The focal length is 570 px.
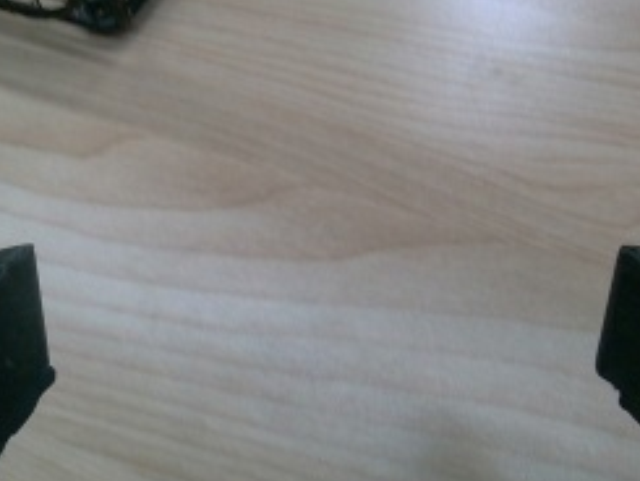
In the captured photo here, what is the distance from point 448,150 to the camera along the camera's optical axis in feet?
0.561

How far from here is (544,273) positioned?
0.153 metres

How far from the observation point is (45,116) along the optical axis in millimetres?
170

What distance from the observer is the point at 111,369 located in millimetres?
135

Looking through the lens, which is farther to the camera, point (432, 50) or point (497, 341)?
point (432, 50)

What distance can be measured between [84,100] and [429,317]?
0.123 m

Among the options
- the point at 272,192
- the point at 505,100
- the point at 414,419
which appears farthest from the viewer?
the point at 505,100

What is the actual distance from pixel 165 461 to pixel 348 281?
0.203ft

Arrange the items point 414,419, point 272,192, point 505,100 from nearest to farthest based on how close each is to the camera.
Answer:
point 414,419 < point 272,192 < point 505,100

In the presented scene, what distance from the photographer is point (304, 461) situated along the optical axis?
0.419ft

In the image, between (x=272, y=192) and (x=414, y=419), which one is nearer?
(x=414, y=419)

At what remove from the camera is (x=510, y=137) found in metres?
0.175

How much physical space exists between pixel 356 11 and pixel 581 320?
4.86 inches

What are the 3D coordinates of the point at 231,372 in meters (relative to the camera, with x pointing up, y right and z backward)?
(-0.032, -0.022, -0.136)

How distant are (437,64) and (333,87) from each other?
0.036 m

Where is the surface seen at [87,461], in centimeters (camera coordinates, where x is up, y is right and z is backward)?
(-5.0, -5.2, -12.5)

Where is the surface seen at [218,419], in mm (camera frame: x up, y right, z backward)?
(-41, -24, -131)

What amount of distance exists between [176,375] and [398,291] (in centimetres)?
5.9

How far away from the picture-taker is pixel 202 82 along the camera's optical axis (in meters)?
0.179

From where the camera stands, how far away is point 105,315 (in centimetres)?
14.1

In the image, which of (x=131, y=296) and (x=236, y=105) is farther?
(x=236, y=105)

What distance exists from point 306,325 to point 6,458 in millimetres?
75

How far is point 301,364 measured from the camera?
13.8cm
